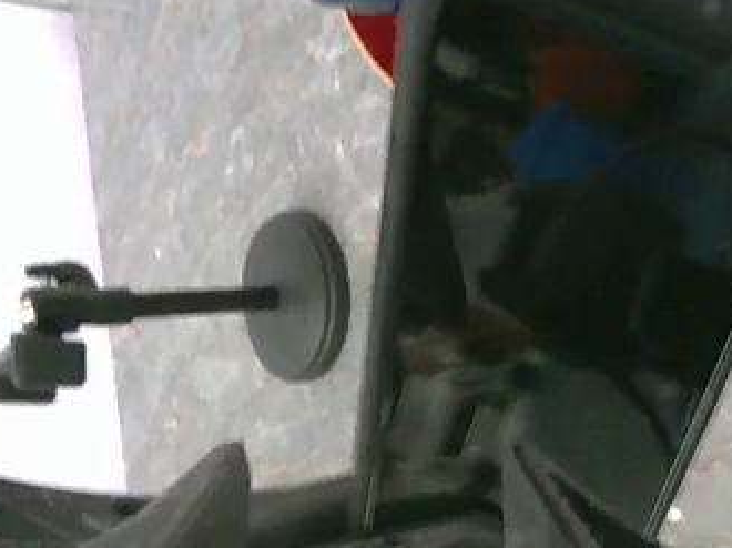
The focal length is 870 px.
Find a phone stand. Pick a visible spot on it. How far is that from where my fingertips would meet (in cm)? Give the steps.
Where the fingertips would meet: at (377, 458), depth ≈ 14.9 cm
Phone stand: at (291, 296), depth ≈ 55.1 cm
Ahead = object depth - fingertip depth = 55.1 - 14.9 = 40.2 cm
Right of the fingertips ≈ -6.0 cm
Down from the fingertips ≈ -4.7 cm
Distance = sqrt(ahead^2 + right^2 + down^2) = sqrt(40.2^2 + (-6.0)^2 + (-4.7)^2) = 40.9 cm
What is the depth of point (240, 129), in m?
0.626
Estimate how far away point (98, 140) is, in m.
0.866
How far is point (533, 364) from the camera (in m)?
0.174
